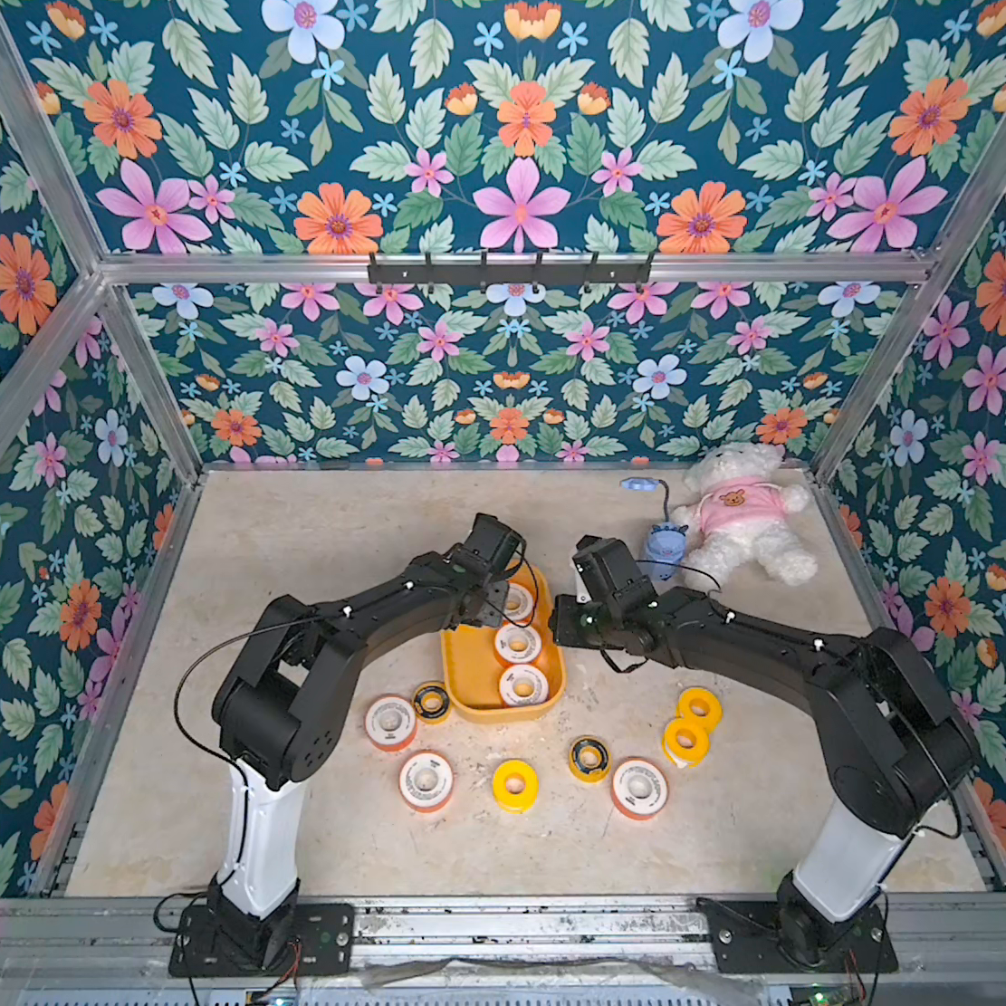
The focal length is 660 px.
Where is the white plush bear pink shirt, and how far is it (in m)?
(739, 509), 1.059 m
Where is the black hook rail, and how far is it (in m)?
(426, 274), 0.937 m
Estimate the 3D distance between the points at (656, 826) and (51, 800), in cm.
79.1
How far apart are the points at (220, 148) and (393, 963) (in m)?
0.994
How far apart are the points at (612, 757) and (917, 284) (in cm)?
80.3
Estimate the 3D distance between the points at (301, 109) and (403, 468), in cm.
60.5
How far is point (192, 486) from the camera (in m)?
1.247
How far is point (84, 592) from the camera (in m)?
0.964
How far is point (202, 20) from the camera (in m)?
0.732
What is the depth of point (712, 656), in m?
0.627
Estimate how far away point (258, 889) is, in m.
0.619
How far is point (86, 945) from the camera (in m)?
0.764
